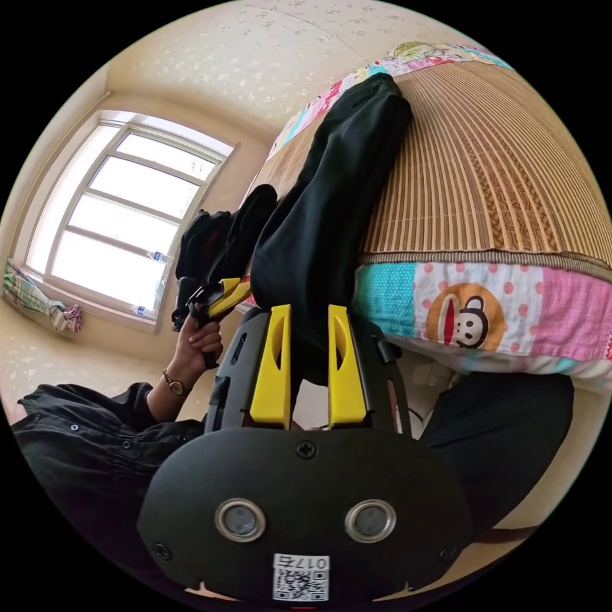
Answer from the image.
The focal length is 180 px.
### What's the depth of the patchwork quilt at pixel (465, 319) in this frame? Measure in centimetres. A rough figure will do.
Roughly 10 cm from the viewpoint.

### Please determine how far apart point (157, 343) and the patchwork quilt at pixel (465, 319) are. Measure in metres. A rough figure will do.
The distance is about 1.64 m.

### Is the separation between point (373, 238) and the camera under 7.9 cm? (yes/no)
no

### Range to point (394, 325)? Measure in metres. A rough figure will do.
Looks like 0.15 m.

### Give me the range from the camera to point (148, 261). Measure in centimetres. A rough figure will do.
About 100 cm.

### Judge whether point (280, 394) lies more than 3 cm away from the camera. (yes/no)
yes

